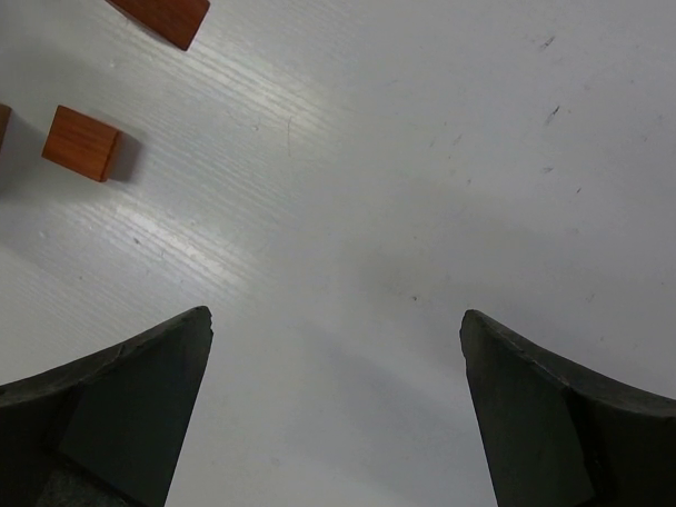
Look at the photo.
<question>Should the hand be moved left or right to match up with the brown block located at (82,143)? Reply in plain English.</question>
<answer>Left!</answer>
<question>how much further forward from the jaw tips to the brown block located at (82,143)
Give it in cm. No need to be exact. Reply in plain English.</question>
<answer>Roughly 11 cm.</answer>
